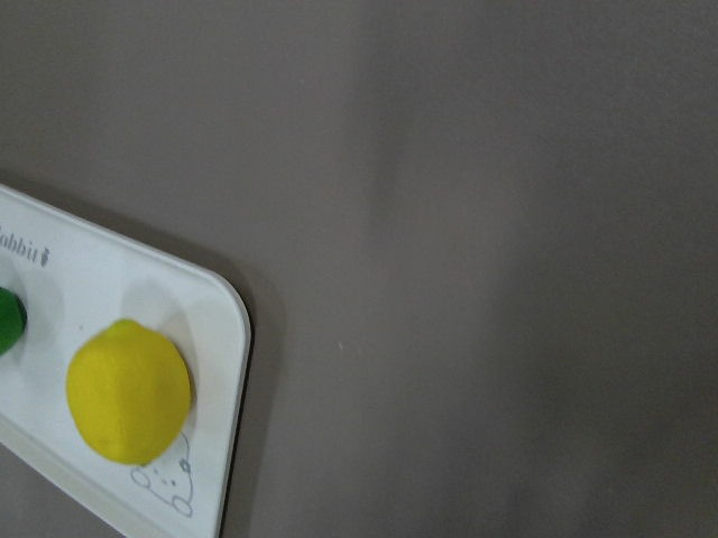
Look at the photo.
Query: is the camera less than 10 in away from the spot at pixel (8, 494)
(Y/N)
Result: N.
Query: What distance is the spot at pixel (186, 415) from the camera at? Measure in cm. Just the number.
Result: 32.0
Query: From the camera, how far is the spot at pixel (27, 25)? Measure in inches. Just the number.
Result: 13.7
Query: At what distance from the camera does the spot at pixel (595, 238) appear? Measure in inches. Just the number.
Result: 8.3
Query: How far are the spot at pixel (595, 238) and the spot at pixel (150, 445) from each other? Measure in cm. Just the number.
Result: 25.7
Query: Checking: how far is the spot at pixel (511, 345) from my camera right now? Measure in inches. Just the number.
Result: 9.2
